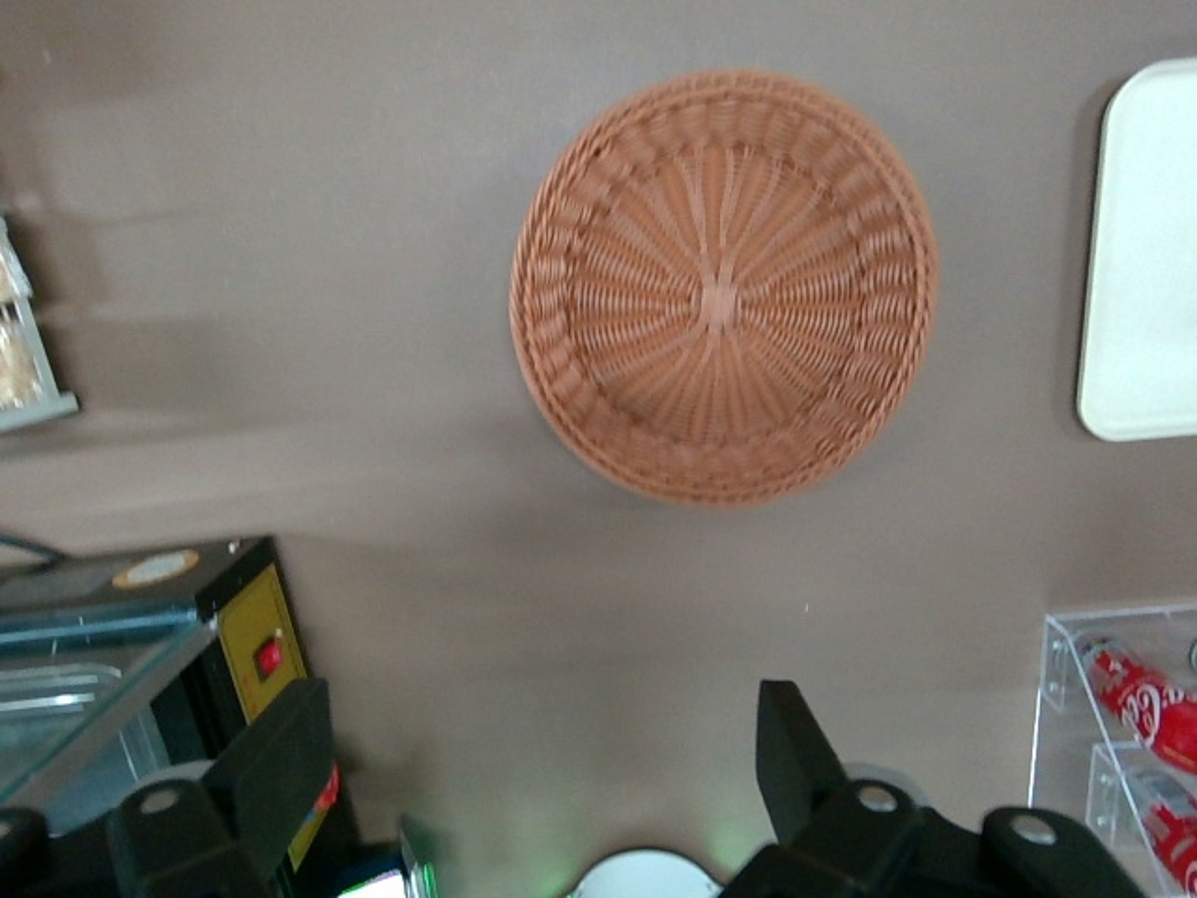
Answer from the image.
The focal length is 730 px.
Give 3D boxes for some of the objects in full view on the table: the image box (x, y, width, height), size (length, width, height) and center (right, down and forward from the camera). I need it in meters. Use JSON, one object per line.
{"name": "round wicker basket", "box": [511, 71, 426, 434], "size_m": [0.284, 0.283, 0.055], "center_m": [0.088, -0.107, 0.526]}

